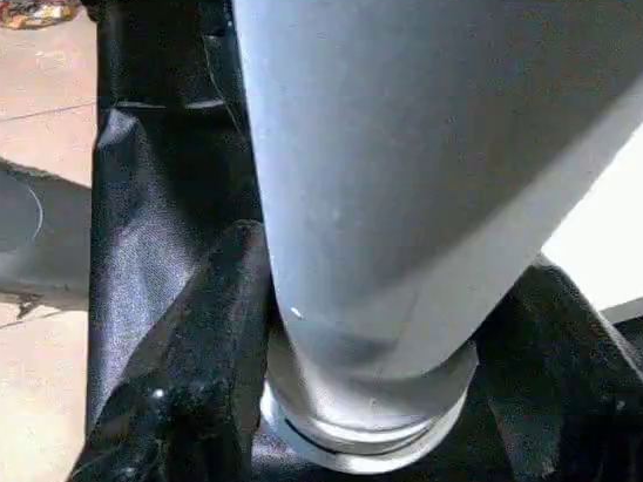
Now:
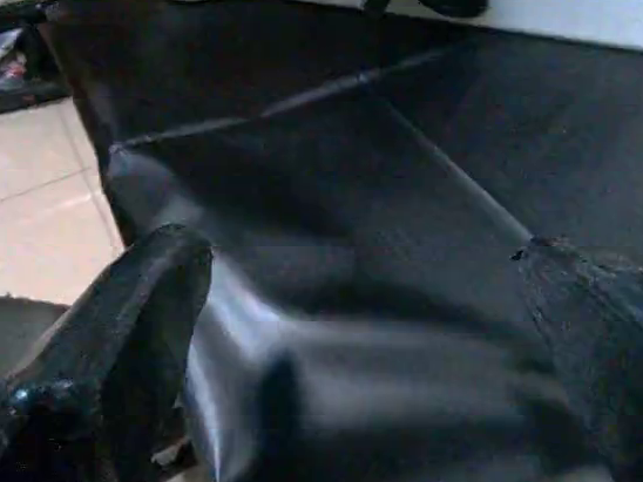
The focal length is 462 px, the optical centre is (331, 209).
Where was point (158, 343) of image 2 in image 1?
on the gripper
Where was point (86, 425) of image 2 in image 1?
on the gripper
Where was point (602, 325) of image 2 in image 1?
on the gripper
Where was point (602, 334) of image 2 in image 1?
on the gripper
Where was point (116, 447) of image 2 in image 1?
on the gripper
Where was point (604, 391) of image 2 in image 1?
on the gripper
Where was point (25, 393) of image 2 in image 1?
on the gripper
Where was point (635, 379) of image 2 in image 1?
on the gripper
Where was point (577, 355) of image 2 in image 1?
on the gripper
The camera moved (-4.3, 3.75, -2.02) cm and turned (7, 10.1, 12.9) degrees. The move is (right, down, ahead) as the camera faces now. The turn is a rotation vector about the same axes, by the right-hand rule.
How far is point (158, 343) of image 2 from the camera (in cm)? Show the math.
Same point in image 1: it moves with the camera, so can't triangulate
Estimated depth ≈ 7.4 cm
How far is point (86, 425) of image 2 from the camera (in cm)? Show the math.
Same point in image 1: it moves with the camera, so can't triangulate
Estimated depth ≈ 5.4 cm
